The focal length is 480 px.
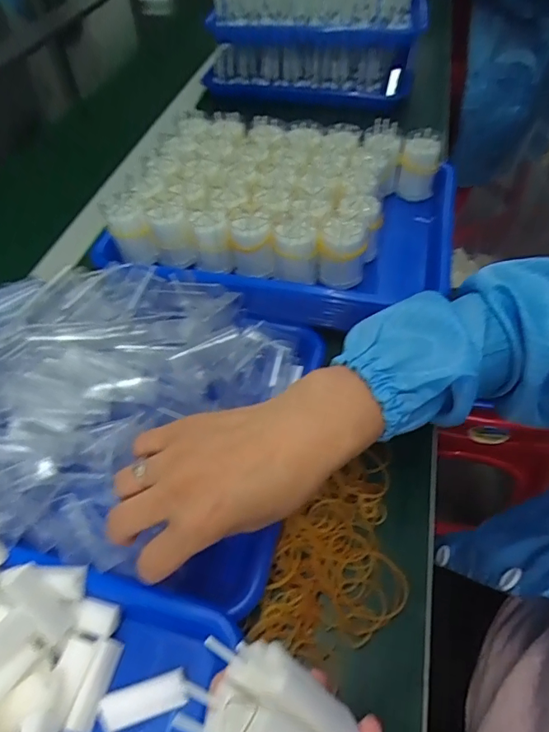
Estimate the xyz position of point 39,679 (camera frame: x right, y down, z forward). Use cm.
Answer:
(-12.5, 16.8, 25.5)

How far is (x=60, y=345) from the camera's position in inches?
13.34

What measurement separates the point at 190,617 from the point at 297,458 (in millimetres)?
118

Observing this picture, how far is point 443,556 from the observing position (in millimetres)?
477

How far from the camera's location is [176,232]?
1.395 ft

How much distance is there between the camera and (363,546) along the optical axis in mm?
327

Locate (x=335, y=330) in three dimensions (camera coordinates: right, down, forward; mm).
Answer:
(54, -32, 423)

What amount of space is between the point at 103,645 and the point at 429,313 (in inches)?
10.96

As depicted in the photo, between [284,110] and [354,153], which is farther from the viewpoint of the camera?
[284,110]

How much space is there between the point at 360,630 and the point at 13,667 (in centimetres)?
19.8

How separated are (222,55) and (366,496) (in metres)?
0.725

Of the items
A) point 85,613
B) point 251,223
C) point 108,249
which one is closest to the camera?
point 85,613

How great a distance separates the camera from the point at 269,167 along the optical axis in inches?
18.45

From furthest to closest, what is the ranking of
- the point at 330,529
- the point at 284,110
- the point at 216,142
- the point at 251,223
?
the point at 284,110 > the point at 216,142 > the point at 251,223 > the point at 330,529

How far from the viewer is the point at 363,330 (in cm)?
30.4

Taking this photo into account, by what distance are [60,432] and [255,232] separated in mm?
222

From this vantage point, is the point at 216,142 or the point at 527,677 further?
the point at 216,142

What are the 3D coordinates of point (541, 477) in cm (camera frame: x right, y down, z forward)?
(43.2, 18.1, 77.4)

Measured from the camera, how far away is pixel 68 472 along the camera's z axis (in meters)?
0.337

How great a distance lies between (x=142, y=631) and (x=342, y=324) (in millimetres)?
276

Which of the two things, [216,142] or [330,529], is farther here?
[216,142]

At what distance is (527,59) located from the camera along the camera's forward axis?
106.9cm

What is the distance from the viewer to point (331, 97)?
2.423 feet
